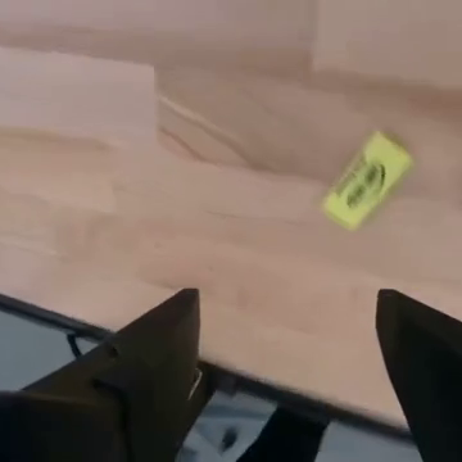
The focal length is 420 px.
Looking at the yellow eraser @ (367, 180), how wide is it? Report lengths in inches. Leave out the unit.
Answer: 0.9
